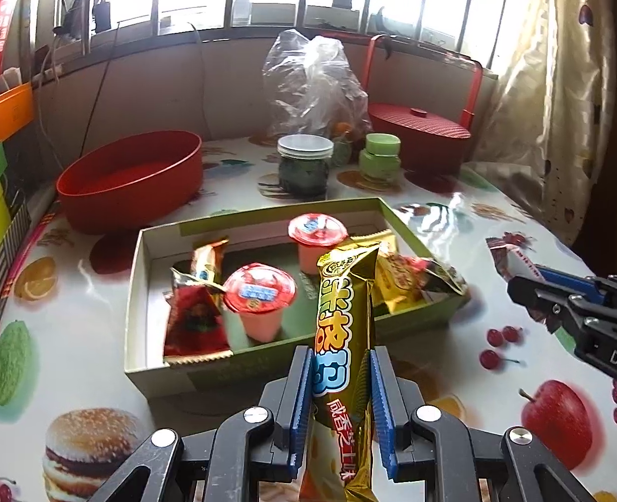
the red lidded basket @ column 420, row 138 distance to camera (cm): 45.0
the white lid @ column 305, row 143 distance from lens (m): 0.370
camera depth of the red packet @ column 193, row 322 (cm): 15.7
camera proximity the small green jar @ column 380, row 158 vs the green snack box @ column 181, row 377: green snack box
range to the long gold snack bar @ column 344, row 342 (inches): 4.5
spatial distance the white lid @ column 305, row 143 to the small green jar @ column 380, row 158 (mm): 111
